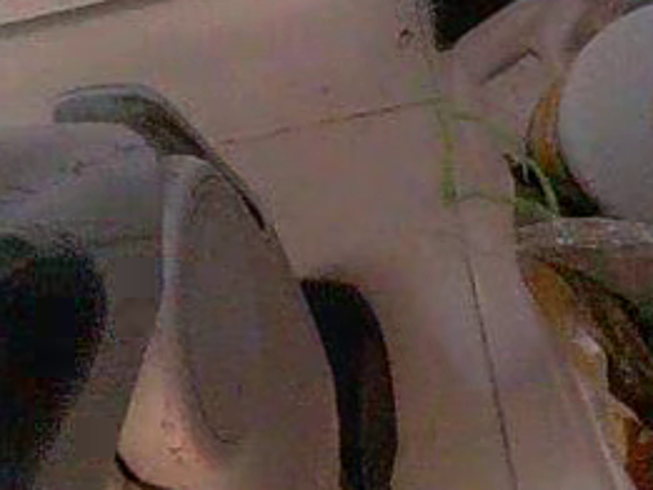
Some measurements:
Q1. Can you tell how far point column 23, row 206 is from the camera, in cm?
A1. 17.0

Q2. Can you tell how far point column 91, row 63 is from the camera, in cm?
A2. 54.2

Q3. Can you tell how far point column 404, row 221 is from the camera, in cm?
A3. 56.8

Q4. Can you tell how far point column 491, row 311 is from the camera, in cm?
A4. 57.1

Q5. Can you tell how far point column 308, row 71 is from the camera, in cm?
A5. 54.8

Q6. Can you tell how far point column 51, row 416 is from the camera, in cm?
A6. 9.9

